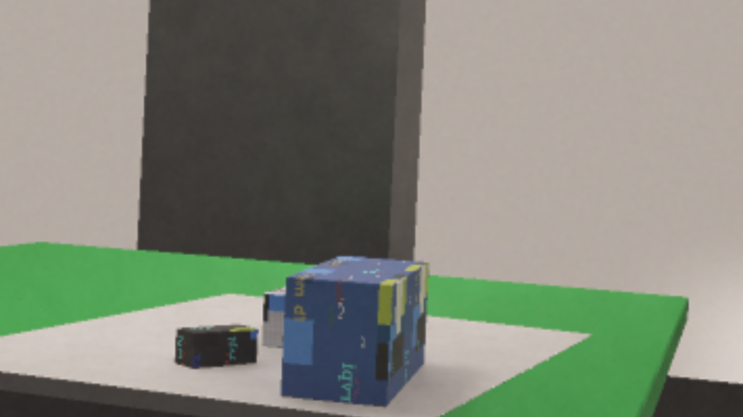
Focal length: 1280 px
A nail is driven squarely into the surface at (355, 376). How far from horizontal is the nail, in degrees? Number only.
0

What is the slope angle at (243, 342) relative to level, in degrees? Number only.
90

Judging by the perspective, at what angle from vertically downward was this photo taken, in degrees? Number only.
87

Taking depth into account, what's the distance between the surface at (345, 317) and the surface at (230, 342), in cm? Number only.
14

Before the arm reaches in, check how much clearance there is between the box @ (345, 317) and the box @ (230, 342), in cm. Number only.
5

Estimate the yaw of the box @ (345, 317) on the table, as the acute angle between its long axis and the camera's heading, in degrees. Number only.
10

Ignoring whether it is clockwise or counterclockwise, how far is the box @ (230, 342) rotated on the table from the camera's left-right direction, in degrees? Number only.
43

